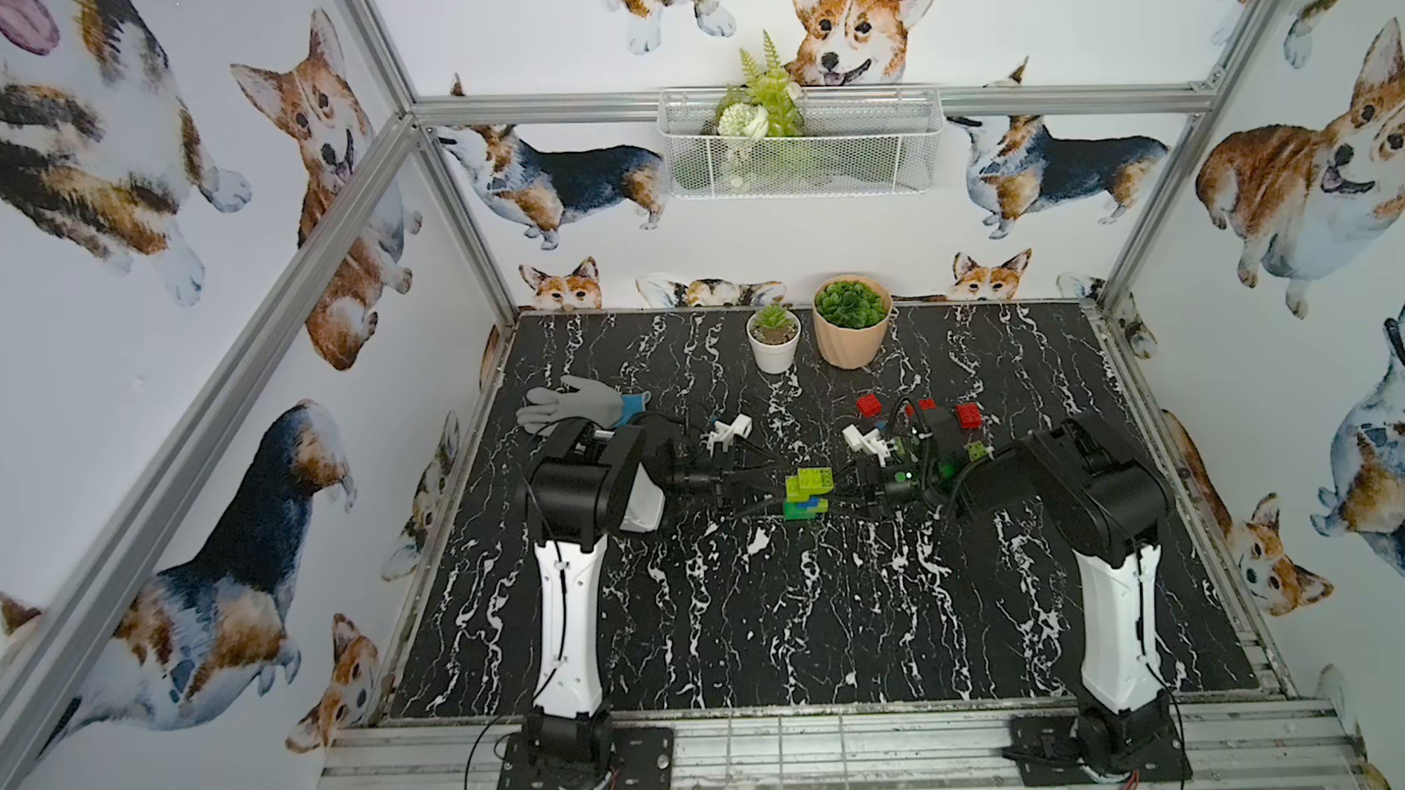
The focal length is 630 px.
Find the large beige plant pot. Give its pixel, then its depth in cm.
(851, 314), 107.1 cm
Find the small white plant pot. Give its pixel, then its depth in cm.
(775, 334), 109.9 cm
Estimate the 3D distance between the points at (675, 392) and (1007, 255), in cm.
67.9
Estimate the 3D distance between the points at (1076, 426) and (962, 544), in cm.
35.9
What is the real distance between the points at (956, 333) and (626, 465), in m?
0.769
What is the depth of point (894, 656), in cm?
83.6
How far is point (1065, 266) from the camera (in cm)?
123.4
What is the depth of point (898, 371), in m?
1.149
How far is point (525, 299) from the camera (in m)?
1.257
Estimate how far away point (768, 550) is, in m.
0.929
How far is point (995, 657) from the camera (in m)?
0.833
